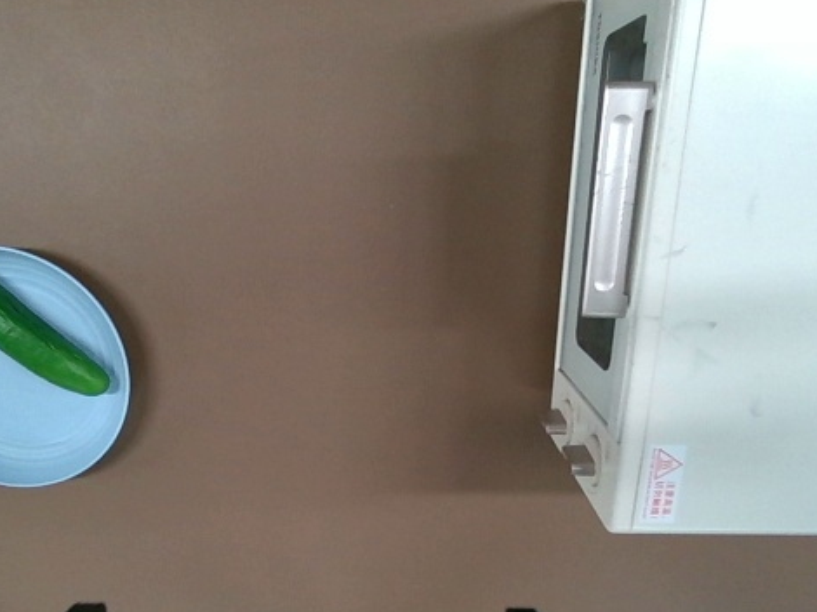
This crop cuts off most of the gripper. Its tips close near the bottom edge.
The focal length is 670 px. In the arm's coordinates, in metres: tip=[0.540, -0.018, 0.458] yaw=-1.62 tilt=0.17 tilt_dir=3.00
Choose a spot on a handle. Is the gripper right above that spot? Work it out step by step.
Handle: at (624, 106)
Going straight down, the gripper lands at: (358, 287)
Gap right in the picture ~ 0.155 m
Gap up in the picture ~ 0.131 m
Picture right, in the arm's axes = (cos(yaw), sin(yaw)) = (cos(-1.62), sin(-1.62)) = (-0.049, -0.999)
Picture up, in the arm's axes = (-sin(yaw), cos(yaw)) = (0.999, -0.049)
Move = gap right * picture right + gap up * picture up = 0.155 * (-0.049, -0.999) + 0.131 * (0.999, -0.049) = (0.123, -0.161) m
New position = tip + move = (0.540, -0.018) + (0.123, -0.161) = (0.663, -0.179) m
Length of the move = sqrt(0.123**2 + (-0.161)**2) = 0.203 m
Lined up (within 0.02 m)? 0.203 >= 0.02, so no
